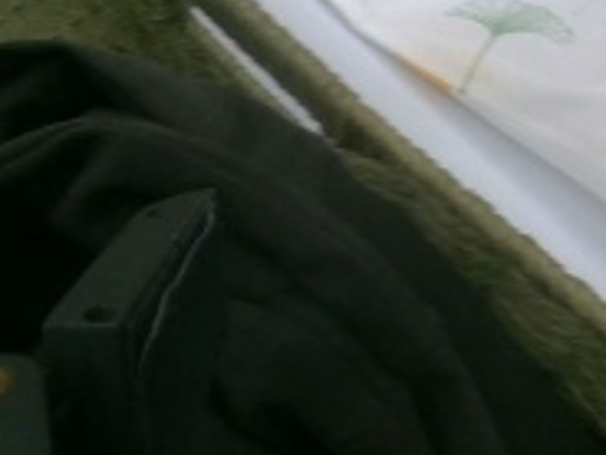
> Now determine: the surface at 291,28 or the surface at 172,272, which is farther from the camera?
the surface at 291,28
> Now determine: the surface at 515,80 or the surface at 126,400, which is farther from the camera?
the surface at 515,80
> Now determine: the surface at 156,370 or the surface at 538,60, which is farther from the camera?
the surface at 538,60
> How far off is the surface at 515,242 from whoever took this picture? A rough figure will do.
approximately 158 mm
